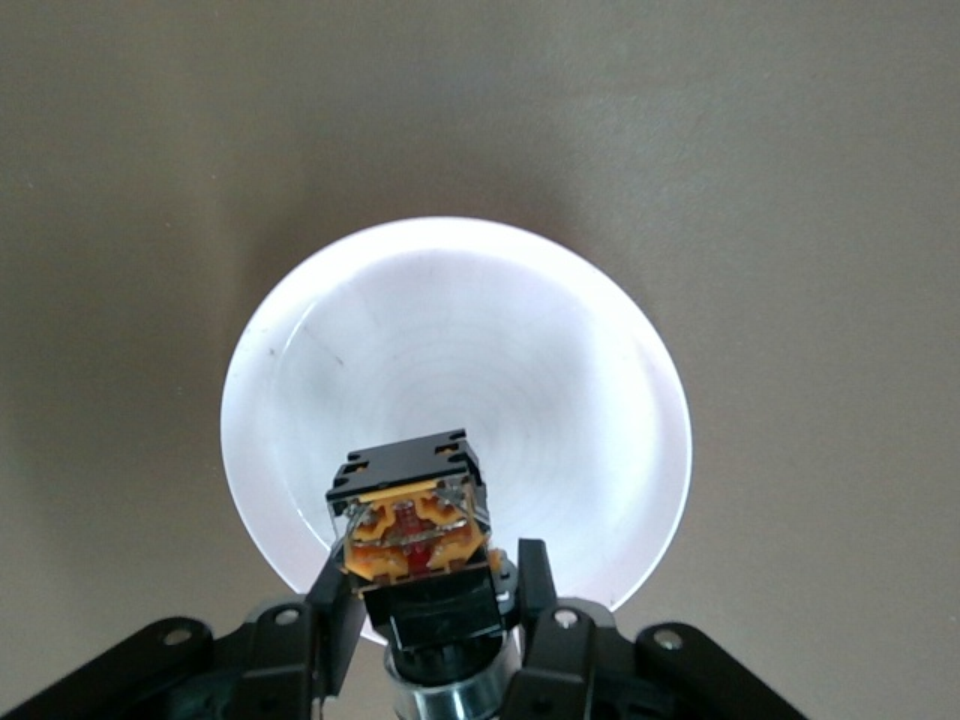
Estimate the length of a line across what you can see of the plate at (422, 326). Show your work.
Real span ≈ 18.1 cm
Edge pixels: (224, 396), (689, 421)
Span in the image = √((689 - 224)² + (421 - 396)²) = 466 px
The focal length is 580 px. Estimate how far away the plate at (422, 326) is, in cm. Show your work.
Distance from the camera = focal length × real span / span in the image = 580 × 18.1 / 466 = 22.5 cm
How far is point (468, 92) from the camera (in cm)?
21.0
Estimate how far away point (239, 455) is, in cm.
24.1
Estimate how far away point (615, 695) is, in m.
0.104
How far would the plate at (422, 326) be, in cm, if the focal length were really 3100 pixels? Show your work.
Distance from the camera = focal length × real span / span in the image = 3100 × 18.1 / 466 = 120.4 cm
